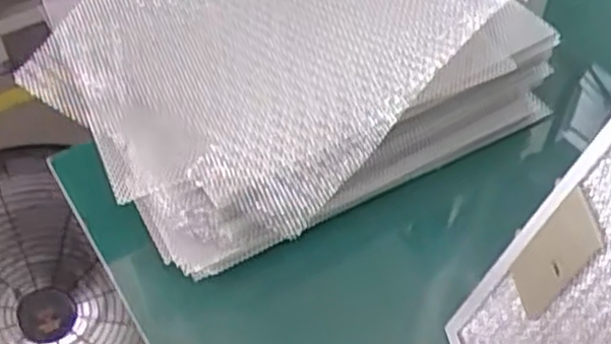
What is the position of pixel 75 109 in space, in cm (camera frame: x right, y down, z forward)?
(-17.6, -4.8, 57.9)

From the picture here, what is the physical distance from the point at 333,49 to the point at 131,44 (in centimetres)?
16.4

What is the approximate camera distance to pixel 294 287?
92.3cm

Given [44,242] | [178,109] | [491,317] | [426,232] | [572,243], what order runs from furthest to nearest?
1. [44,242]
2. [426,232]
3. [178,109]
4. [491,317]
5. [572,243]

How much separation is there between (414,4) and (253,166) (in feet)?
0.729

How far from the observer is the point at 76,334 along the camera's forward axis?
1.086m

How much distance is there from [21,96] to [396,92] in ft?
4.229

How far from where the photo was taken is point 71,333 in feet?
3.547

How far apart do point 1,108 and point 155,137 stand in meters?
1.212

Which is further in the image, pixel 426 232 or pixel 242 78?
pixel 426 232

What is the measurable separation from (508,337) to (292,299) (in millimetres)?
479

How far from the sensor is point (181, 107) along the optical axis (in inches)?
22.69

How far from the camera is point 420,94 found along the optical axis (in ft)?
1.881

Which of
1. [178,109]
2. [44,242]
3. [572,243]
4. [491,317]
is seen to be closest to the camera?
[572,243]

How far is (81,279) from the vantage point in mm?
1083

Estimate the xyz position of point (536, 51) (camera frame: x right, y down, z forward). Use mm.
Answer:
(195, -102, 623)

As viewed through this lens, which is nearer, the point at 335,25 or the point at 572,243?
the point at 572,243

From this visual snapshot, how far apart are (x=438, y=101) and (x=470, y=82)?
0.032 m

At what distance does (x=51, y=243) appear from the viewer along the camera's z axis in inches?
42.09

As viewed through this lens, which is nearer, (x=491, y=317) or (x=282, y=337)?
(x=491, y=317)

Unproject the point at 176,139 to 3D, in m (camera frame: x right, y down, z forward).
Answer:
(-0.097, -0.024, 0.563)

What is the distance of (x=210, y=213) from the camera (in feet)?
1.745

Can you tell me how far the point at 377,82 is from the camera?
0.578 meters
